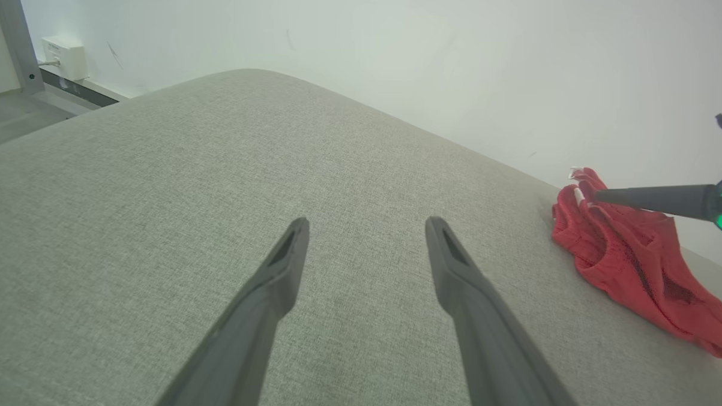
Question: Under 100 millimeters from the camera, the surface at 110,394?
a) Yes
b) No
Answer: b

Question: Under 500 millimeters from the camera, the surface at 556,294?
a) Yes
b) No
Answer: a

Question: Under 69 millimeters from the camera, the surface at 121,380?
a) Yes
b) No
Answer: b

